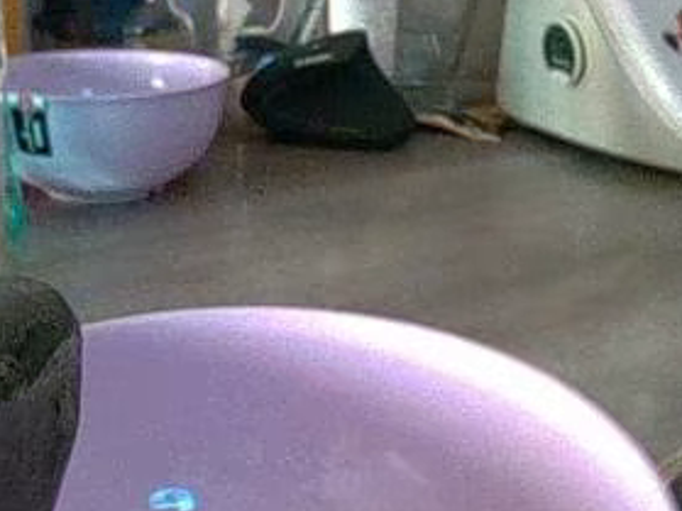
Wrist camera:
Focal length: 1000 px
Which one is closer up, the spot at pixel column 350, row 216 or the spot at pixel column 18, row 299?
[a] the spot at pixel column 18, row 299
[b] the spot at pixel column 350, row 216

a

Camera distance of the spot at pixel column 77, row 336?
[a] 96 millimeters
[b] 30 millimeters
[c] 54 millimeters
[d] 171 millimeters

a

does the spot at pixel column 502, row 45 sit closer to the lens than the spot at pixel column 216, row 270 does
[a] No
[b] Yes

a

